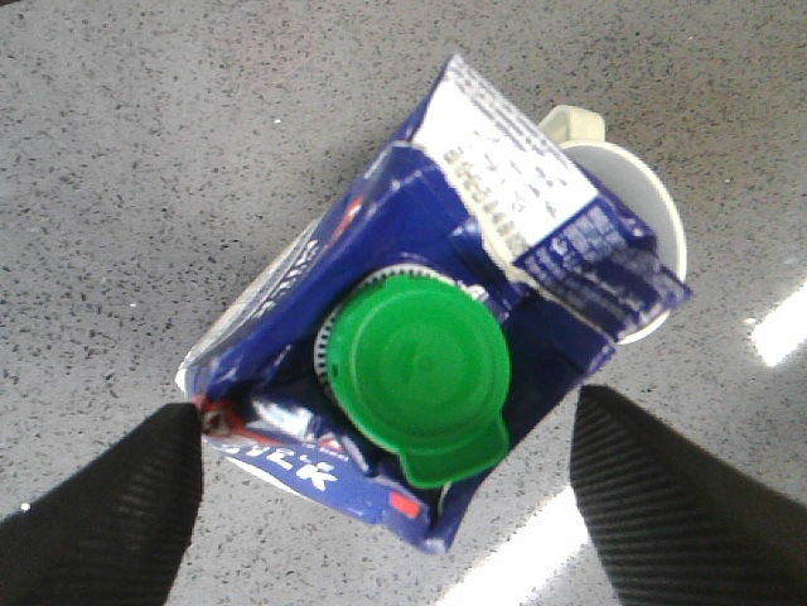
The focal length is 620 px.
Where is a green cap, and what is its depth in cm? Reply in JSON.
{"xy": [419, 359], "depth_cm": 11.2}
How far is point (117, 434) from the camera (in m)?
0.28
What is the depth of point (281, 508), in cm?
29.2
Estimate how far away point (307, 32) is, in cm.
34.4
